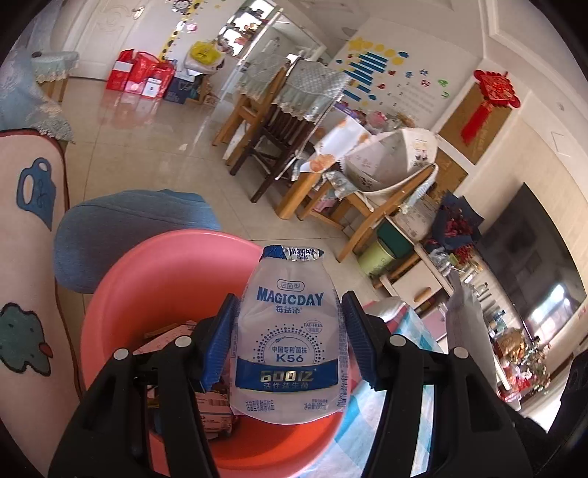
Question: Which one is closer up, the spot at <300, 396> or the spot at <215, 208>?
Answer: For the spot at <300, 396> versus the spot at <215, 208>, closer to the camera is the spot at <300, 396>.

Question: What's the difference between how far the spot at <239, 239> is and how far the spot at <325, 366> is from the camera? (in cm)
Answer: Behind the spot at <325, 366>, at a greater camera distance, sits the spot at <239, 239>, by 13.7 cm.

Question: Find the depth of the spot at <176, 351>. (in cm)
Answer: The depth at the spot at <176, 351> is 6.5 cm.

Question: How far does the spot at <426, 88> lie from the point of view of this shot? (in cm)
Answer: The z-distance from the camera to the spot at <426, 88> is 142.9 cm.

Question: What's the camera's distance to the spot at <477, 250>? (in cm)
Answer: Along the camera's viewing axis, the spot at <477, 250> is 124.9 cm out.

